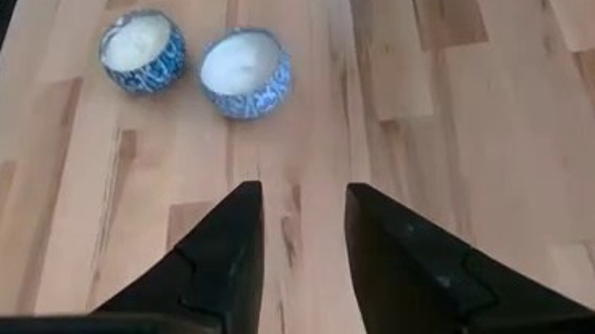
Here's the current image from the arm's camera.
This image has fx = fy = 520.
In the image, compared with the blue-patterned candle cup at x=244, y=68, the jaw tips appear lower.
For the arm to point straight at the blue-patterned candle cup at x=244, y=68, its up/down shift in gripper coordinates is 4.1 centimetres down.
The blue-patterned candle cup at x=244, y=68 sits 25.1 centimetres from the gripper's fingertips.
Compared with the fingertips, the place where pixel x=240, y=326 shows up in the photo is lower.
